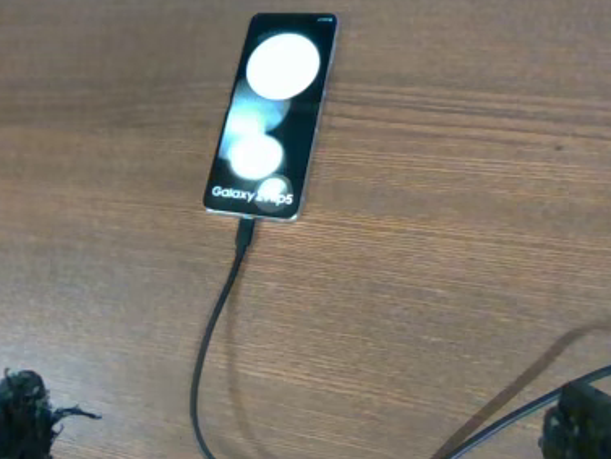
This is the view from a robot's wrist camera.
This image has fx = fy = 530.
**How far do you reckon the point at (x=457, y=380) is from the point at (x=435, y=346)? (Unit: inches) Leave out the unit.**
0.9

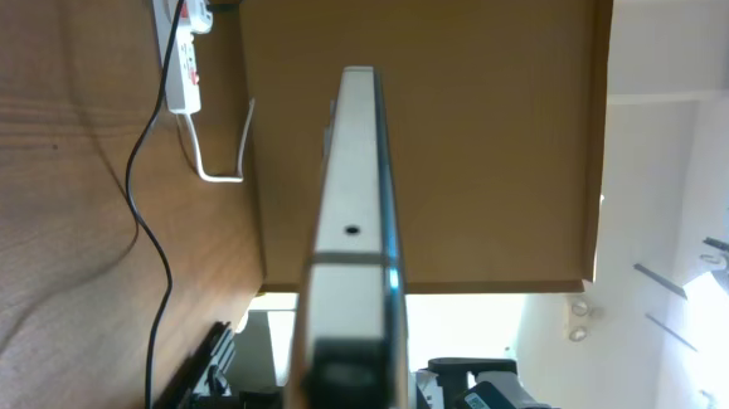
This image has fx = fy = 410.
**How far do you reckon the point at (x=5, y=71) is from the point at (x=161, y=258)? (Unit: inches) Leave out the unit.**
10.2

